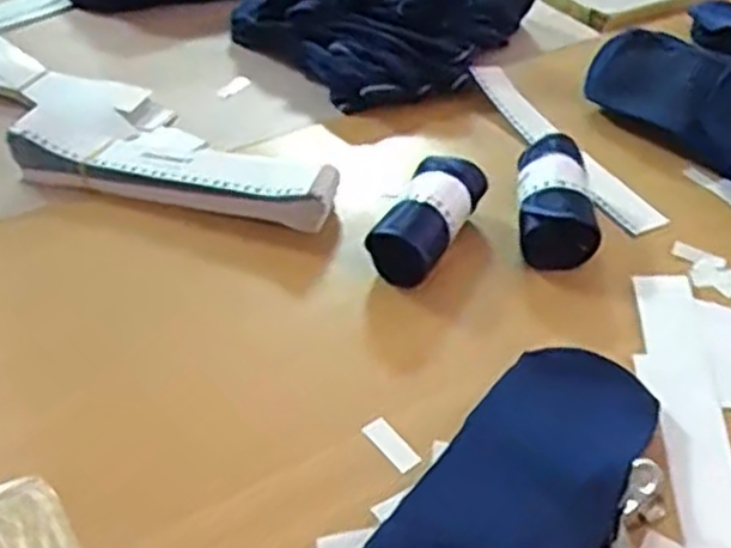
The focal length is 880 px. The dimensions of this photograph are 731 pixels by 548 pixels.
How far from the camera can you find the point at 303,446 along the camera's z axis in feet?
1.512

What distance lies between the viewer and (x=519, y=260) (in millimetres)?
564

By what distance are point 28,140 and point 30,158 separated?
0.013 metres

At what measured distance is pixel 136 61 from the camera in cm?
78.6

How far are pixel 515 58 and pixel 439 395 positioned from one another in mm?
392

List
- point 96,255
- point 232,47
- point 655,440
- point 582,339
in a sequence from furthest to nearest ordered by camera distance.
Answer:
point 232,47
point 96,255
point 582,339
point 655,440

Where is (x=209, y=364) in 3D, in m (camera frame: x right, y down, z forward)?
(-0.086, 0.050, 0.507)

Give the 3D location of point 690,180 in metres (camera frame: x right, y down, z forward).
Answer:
(0.238, -0.068, 0.627)

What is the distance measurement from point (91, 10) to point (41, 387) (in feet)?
1.576

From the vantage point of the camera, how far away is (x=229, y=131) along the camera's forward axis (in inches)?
27.13

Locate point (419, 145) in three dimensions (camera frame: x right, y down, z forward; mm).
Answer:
(41, -98, 665)

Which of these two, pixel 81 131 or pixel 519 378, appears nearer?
pixel 519 378

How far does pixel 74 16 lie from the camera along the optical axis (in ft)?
2.803

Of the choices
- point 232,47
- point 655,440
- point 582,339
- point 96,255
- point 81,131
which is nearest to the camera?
point 655,440

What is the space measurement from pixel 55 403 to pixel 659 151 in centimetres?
45.1

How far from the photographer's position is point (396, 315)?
1.726 feet

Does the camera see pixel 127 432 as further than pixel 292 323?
No

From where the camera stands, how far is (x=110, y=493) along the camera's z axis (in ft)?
1.489

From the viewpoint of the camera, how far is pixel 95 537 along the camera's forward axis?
0.433 meters

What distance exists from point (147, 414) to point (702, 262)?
1.152ft

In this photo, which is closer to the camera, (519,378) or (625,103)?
(519,378)

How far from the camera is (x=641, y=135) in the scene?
66.3 cm

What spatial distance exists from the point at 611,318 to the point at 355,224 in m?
0.182
